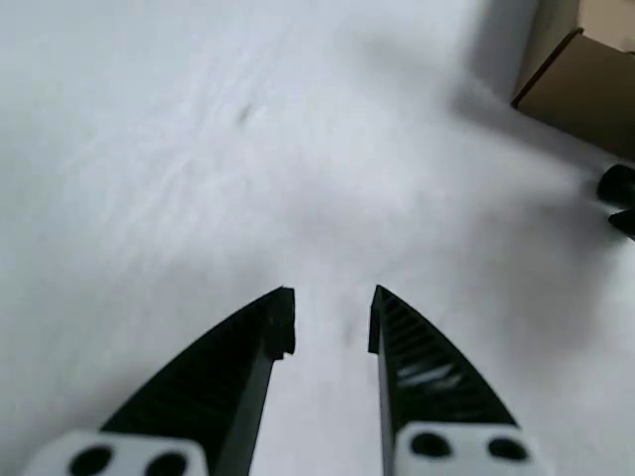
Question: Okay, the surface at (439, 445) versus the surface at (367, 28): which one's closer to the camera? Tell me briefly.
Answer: That's the surface at (439, 445).

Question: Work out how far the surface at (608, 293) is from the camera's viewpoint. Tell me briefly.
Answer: Its depth is about 0.198 m.

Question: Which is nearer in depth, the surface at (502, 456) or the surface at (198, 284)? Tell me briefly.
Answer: Going with the surface at (502, 456).

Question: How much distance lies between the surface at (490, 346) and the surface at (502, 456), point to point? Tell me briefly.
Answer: 0.112 m or so.

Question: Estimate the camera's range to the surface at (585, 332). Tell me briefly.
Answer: Maybe 0.188 m.

